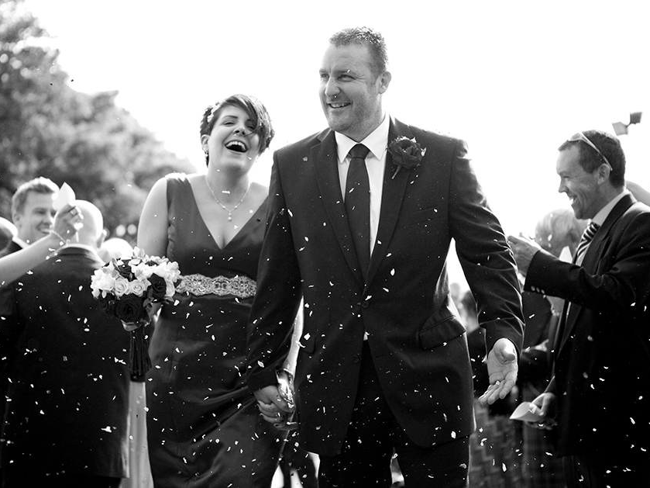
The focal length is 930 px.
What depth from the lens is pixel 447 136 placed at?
3.87 meters

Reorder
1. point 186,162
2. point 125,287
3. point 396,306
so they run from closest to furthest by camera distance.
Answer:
point 396,306 → point 125,287 → point 186,162

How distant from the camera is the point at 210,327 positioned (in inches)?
193

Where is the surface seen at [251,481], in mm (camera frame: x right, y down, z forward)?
(-375, 1209, 4730)

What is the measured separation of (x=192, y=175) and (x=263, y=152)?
17.9 inches

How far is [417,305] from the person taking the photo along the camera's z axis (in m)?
3.69

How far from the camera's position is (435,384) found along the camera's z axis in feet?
11.9

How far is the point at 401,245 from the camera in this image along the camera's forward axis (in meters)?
3.69

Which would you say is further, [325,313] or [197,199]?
[197,199]

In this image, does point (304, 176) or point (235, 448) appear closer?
point (304, 176)

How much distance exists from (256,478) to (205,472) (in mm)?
283

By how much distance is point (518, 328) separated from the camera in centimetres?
362

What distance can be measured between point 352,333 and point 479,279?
0.55m

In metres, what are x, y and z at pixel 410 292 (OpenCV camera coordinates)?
(0.34, 0.19, 3.68)

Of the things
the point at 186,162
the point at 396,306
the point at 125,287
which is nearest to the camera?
the point at 396,306

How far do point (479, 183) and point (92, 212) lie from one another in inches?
139

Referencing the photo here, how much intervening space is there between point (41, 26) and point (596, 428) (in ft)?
95.6

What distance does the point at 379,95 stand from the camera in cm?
397

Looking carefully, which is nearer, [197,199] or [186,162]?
[197,199]

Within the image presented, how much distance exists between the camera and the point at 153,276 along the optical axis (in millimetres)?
4677

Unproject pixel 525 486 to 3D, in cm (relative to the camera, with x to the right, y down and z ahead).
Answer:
(131, 158, 612)

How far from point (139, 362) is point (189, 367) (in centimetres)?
26

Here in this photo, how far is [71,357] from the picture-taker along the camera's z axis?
5.59 meters
